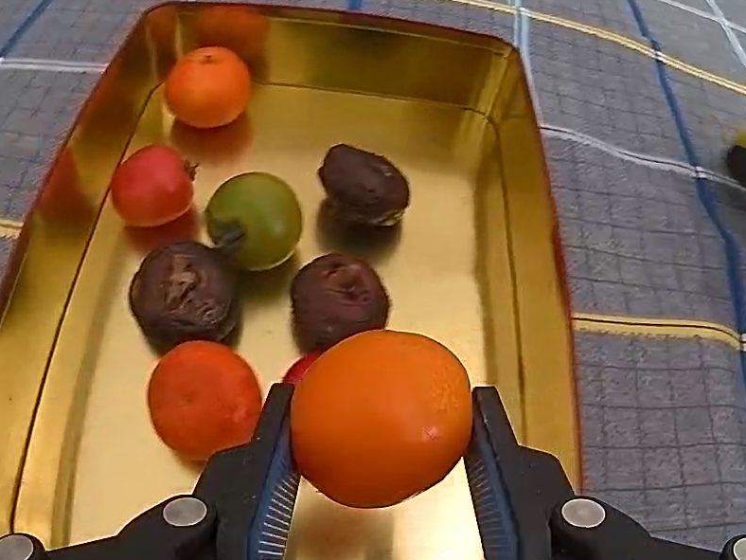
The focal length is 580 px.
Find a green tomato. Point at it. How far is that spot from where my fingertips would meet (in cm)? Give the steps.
Where the fingertips would meet: at (378, 400), depth ≈ 13.1 cm
Green tomato: at (254, 217), depth ≈ 20.2 cm
Ahead = object depth - fingertip depth = 20.2 - 13.1 = 7.1 cm
Right of the fingertips ≈ -4.4 cm
Down from the fingertips ≈ -4.6 cm
Total distance = √(ahead² + right² + down²) = √(7.1² + (-4.4)² + (-4.6)²) = 9.5 cm
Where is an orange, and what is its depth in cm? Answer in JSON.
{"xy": [380, 418], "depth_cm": 9.6}
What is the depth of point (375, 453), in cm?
9.5
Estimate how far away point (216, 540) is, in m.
0.07
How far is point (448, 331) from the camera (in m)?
0.22
